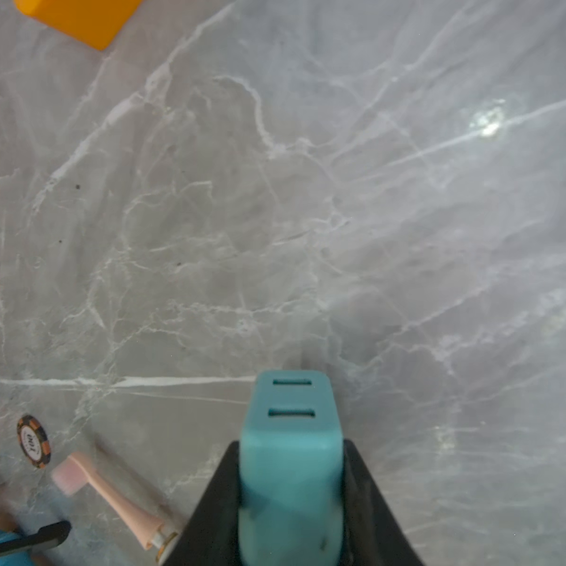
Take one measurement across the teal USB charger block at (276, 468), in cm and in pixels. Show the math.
Physical size ~ 2.5 cm
Edges: (239, 468), (342, 468)
Apparent size = 342 - 239 = 103 px
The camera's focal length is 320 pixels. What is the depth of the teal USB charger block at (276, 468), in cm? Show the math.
Depth = focal length * physical size / apparent size = 320 * 2.5 / 103 = 7.8 cm
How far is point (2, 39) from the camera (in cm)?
18.4
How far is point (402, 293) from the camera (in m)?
0.11
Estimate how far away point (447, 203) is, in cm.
9.8
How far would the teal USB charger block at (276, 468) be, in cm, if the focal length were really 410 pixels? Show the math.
Depth = focal length * physical size / apparent size = 410 * 2.5 / 103 = 10.0 cm
